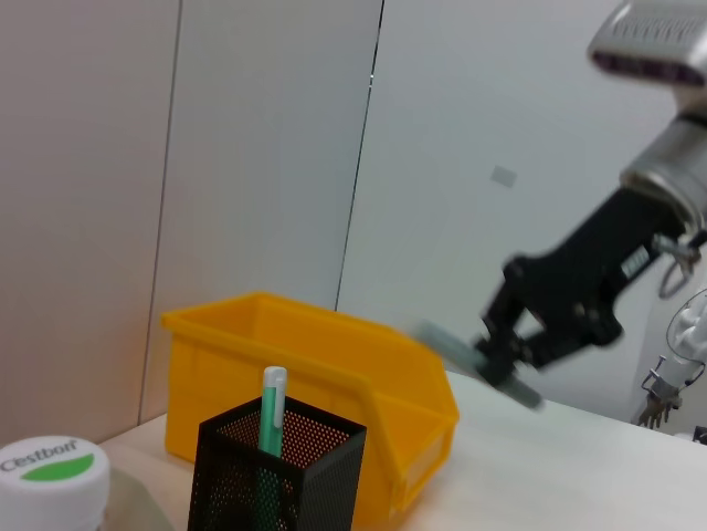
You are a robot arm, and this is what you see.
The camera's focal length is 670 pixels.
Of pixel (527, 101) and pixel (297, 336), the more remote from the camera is pixel (527, 101).
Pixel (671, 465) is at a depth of 699 millimeters.
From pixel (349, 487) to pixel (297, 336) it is 242 millimeters.
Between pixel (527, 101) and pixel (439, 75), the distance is 119 millimeters.
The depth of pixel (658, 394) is 2033 millimeters.
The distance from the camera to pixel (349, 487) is 402 millimeters.
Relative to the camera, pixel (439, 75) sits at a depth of 886 millimeters.
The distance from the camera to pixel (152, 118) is 533 millimeters.
